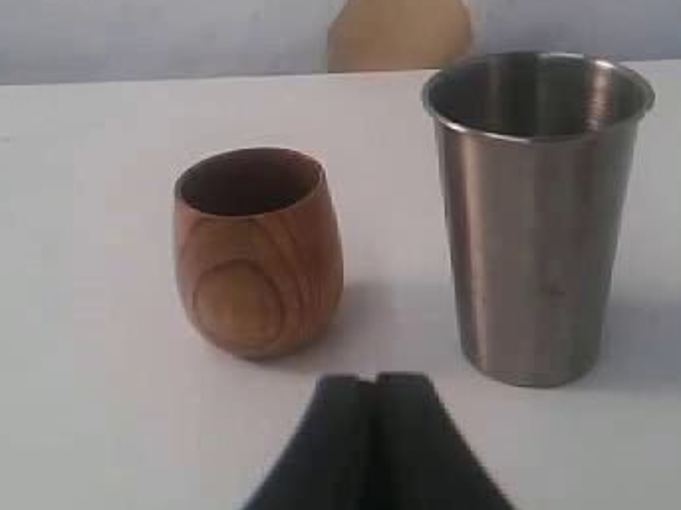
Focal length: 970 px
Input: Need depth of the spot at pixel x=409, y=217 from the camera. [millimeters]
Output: 524
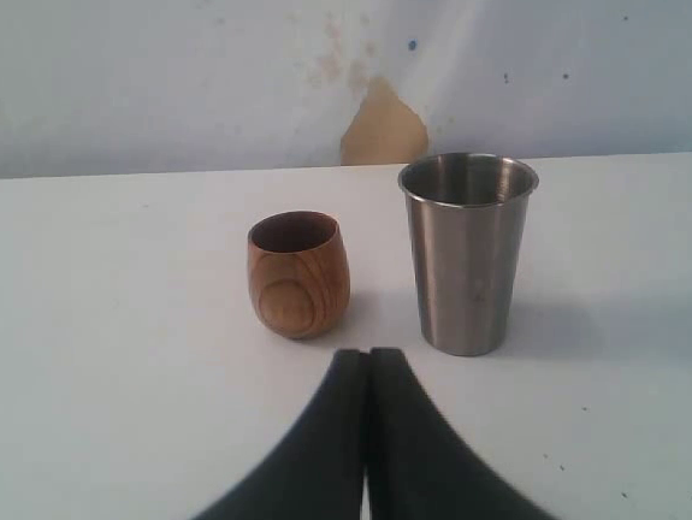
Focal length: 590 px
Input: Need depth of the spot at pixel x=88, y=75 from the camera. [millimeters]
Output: 680
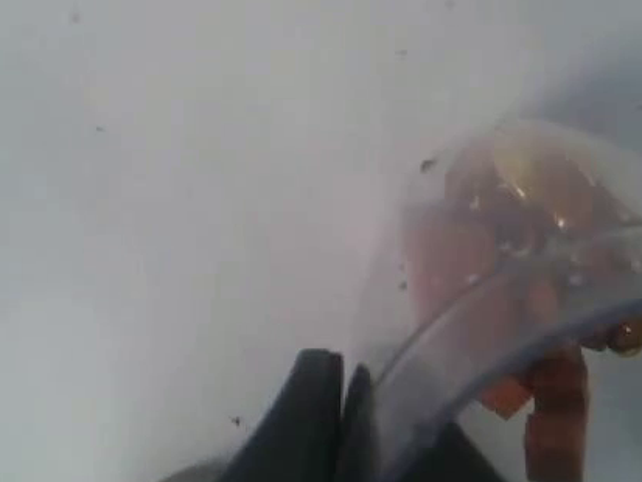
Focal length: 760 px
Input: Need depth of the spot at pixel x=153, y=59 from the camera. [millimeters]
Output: 212
